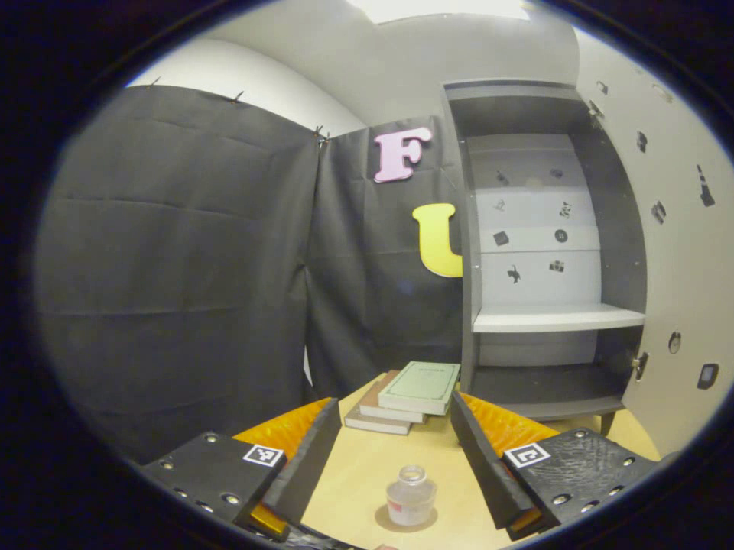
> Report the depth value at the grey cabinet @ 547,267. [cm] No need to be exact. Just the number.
56
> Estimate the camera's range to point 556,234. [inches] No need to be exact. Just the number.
21
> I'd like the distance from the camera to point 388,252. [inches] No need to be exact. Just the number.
38
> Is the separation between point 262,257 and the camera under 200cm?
Yes.
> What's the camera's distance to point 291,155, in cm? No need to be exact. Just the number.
112
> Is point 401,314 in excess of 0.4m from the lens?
Yes.
